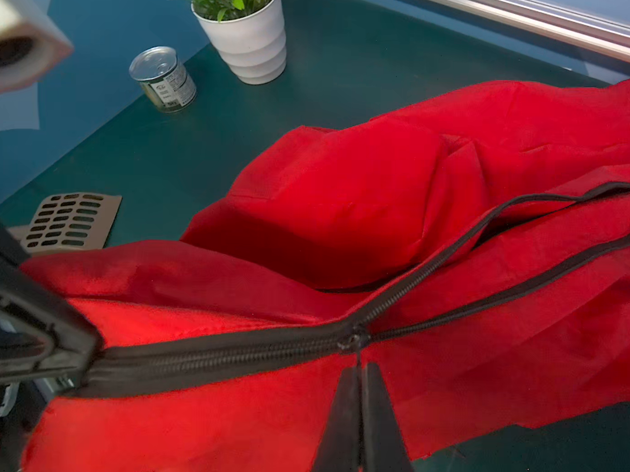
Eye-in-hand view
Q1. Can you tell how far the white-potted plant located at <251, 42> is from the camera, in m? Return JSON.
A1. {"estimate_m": 0.443}

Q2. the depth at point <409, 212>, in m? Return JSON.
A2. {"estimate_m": 0.286}

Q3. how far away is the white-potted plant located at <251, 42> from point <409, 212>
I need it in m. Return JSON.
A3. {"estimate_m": 0.347}

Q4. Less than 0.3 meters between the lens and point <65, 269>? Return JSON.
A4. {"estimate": true}

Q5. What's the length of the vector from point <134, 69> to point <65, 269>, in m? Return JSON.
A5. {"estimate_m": 0.474}

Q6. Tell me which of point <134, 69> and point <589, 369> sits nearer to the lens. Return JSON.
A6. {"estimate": "point <589, 369>"}

